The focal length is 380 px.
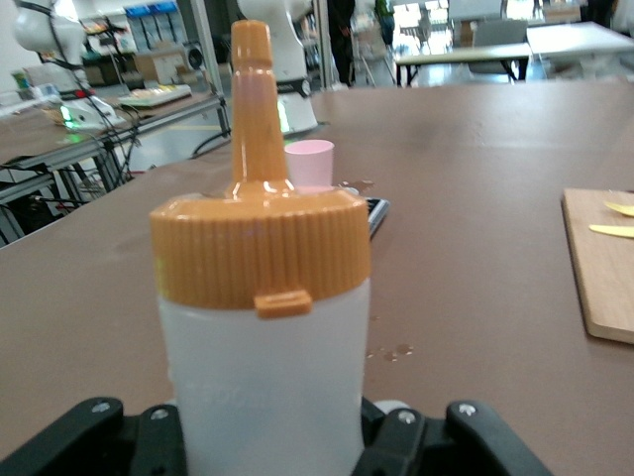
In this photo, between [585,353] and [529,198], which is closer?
[585,353]

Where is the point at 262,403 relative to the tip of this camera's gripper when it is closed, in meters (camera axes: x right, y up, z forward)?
(-0.001, 0.027, -0.087)

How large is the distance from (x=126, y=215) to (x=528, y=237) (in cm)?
69.6

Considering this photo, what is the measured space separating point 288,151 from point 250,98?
495mm

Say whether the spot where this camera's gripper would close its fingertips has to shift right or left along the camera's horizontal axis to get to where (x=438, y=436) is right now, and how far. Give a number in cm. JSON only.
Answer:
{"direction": "right", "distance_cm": 4.3}

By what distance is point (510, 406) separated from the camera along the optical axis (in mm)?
316

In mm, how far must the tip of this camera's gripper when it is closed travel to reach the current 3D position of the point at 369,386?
206

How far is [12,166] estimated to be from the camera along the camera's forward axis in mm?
1209

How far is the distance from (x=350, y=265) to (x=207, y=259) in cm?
2.8

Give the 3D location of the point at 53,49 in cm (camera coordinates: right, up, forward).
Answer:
(-96.2, 69.0, 137.6)

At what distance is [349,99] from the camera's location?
1.49 m

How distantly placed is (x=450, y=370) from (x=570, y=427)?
0.10 meters

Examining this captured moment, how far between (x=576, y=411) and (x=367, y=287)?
0.32 meters

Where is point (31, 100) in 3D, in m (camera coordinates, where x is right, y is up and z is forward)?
(-1.432, 0.691, 1.886)

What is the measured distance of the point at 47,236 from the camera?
0.69 meters

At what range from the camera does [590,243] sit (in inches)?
18.66

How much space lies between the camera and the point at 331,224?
0.07 metres

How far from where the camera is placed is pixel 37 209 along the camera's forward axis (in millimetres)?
1342

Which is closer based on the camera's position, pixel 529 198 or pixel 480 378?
pixel 480 378

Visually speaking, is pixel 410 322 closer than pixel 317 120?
Yes

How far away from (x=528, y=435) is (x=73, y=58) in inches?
70.53

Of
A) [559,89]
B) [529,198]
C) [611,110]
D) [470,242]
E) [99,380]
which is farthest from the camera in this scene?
[559,89]

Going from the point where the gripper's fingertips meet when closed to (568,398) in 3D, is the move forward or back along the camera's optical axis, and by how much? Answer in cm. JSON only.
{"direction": "forward", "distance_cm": 15.3}

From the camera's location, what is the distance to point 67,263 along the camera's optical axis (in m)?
0.60

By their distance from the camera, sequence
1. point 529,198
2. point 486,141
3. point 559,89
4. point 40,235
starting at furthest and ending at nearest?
1. point 559,89
2. point 486,141
3. point 40,235
4. point 529,198

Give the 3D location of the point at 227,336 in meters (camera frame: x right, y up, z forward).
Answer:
(-0.018, -0.019, 0.074)

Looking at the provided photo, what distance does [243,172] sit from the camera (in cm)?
8.9
